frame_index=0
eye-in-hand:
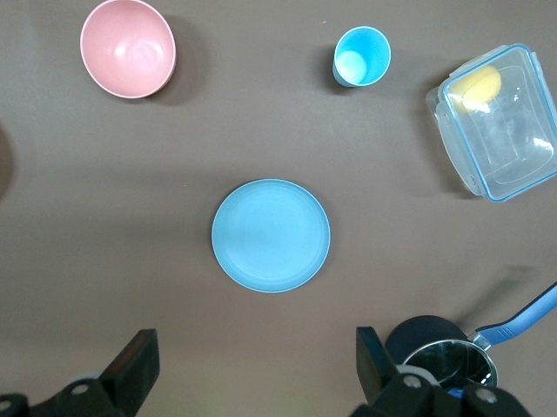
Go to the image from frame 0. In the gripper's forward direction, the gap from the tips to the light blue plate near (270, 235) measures 43 centimeters.
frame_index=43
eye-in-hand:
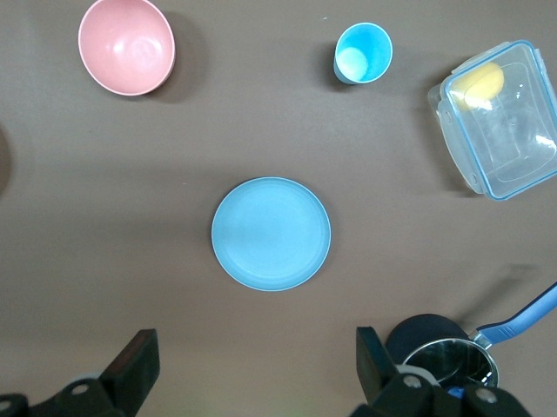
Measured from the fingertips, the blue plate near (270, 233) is 42 centimeters away.
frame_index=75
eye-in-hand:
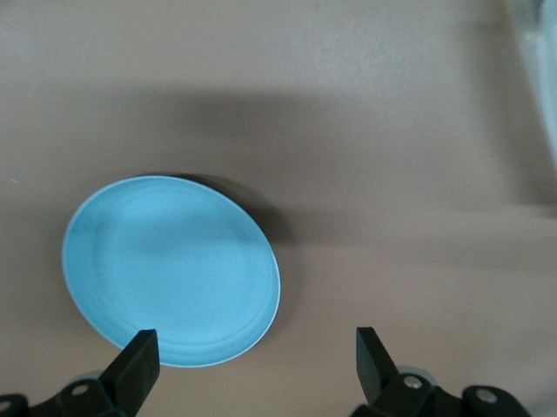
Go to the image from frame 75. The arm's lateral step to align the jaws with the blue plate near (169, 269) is 9 centimeters to the left.
